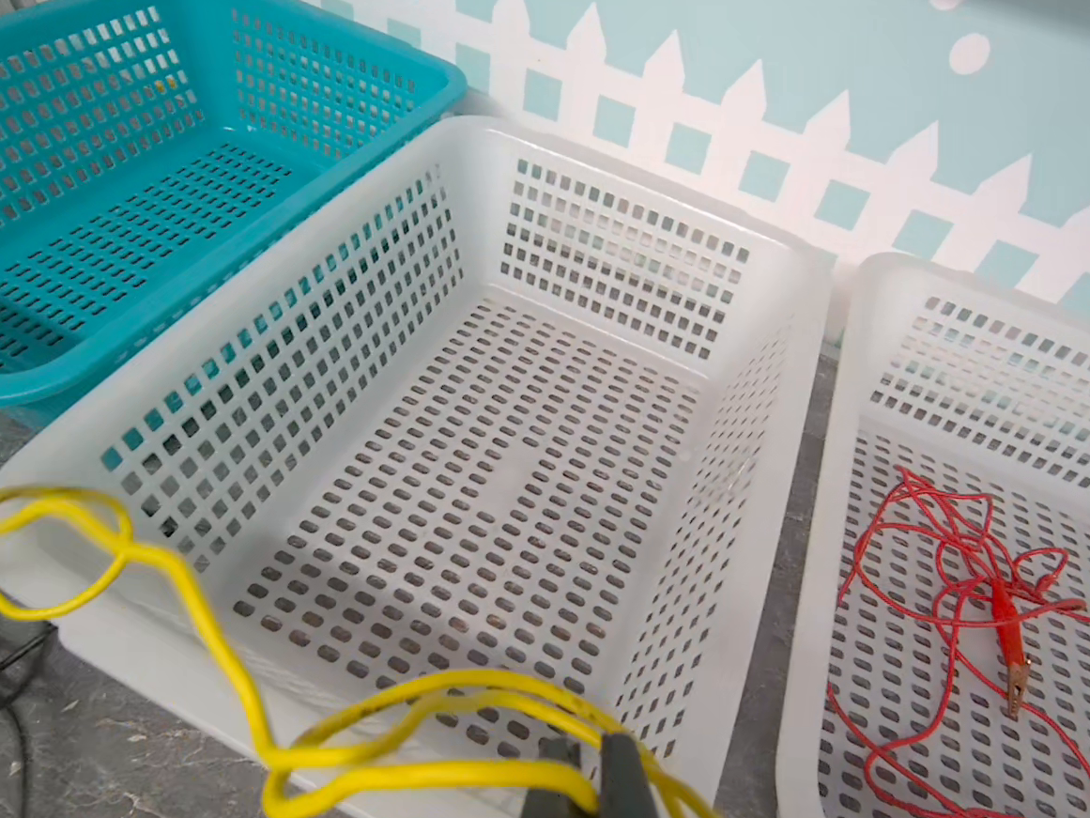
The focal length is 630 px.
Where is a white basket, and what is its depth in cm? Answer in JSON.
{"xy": [459, 439], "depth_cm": 38.1}
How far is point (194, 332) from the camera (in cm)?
26.9
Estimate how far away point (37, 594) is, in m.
0.20
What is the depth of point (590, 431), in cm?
40.1
